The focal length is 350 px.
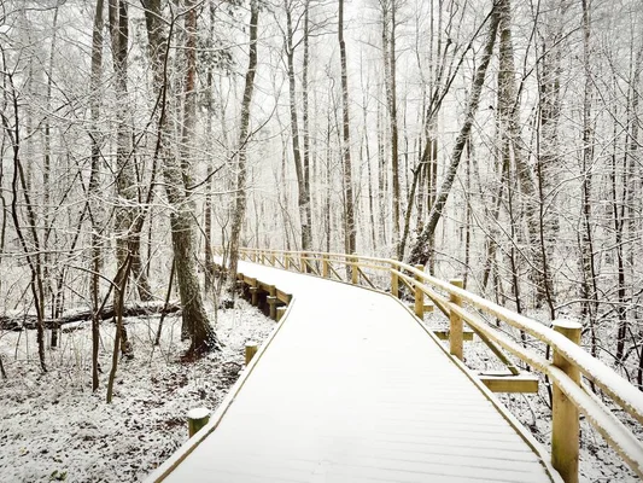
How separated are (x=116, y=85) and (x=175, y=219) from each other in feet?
8.96

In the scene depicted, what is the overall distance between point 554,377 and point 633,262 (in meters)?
7.23

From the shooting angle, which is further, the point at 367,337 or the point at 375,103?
the point at 375,103

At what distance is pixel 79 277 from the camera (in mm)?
7575

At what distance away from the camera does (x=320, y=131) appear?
21.4 meters

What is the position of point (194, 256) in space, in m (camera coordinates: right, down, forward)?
(-2.88, 0.34, 7.93)

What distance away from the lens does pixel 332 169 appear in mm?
20355

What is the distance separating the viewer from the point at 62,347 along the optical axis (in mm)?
8291

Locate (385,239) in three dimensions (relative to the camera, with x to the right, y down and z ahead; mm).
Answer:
(4129, -123, 22463)

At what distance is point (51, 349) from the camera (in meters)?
7.44

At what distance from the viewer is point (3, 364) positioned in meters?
7.23

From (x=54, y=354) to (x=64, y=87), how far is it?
5.78 metres

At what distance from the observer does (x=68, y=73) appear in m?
5.78

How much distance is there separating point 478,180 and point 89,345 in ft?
33.5

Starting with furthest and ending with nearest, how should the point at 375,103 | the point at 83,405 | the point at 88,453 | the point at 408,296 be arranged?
the point at 375,103 > the point at 408,296 > the point at 83,405 > the point at 88,453

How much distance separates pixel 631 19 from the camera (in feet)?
22.5

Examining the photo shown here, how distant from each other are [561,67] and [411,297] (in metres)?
7.39

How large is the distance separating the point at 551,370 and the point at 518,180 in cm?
763

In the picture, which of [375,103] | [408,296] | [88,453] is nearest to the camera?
[88,453]

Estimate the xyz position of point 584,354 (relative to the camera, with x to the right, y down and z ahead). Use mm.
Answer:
(1410, 604, 1861)

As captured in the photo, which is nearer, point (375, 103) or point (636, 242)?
point (636, 242)

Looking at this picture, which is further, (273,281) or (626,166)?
(273,281)

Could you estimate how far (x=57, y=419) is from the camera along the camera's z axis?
5.53 meters
